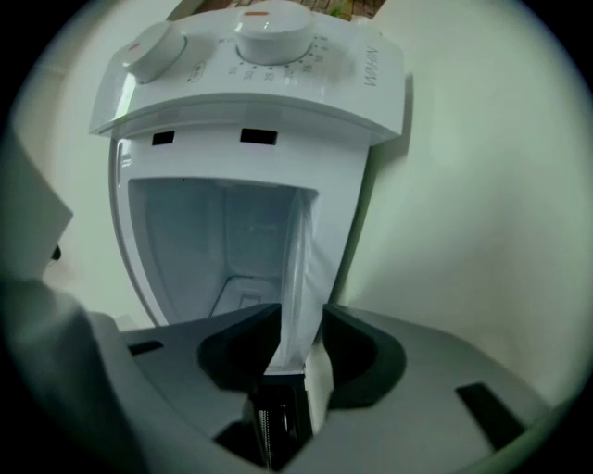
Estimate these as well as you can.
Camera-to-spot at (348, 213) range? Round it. I'd estimate 11 cm.
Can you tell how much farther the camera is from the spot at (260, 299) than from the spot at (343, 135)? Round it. The spot at (260, 299) is farther by 30 cm.
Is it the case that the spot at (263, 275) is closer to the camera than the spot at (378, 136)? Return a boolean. False
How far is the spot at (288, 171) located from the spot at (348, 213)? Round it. roughly 6 cm
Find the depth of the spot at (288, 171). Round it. It's about 10 cm away.
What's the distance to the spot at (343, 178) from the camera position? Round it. I'd say 10 cm.
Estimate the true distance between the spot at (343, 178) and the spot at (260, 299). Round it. I'd say 39 cm.
